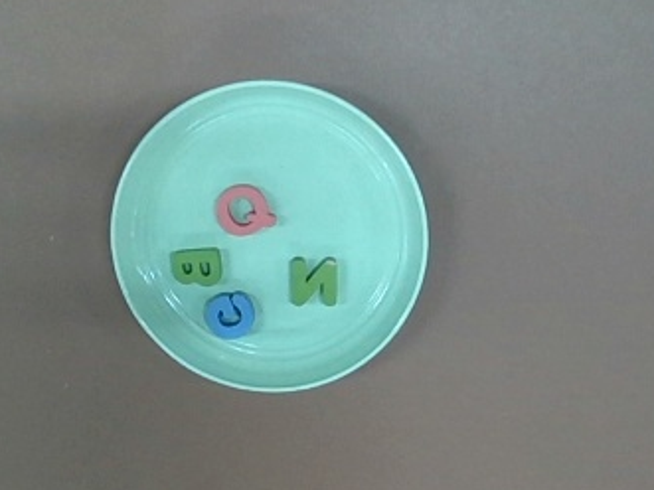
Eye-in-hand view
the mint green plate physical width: 20 cm.
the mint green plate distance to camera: 48 cm.
